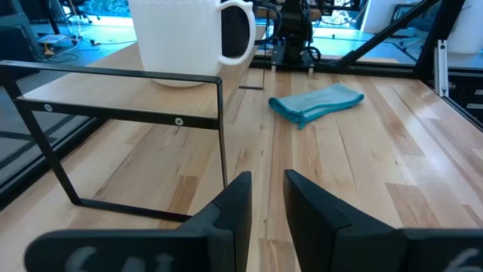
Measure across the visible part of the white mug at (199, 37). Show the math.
True span: about 11.7 cm
Edge pixels: (137, 37), (254, 37)
Span in the image = 254 - 137 = 117 px
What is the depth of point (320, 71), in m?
0.73
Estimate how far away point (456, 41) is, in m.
3.50
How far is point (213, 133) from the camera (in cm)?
45.4
